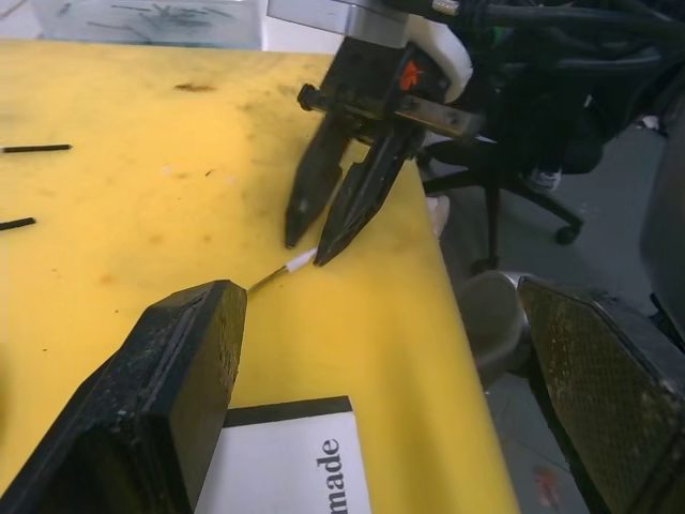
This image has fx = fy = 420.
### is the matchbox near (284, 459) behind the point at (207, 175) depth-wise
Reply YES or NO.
NO

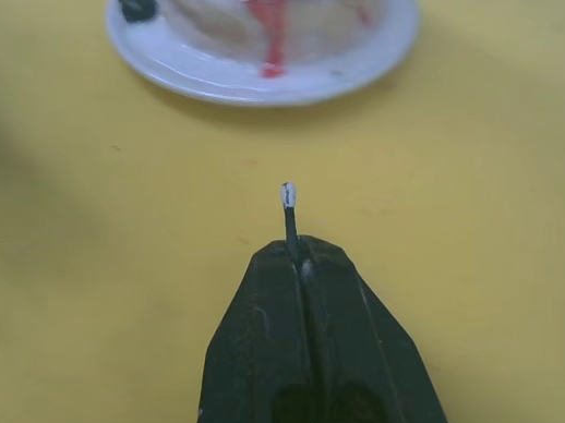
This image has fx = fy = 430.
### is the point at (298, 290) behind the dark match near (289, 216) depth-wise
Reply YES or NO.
NO

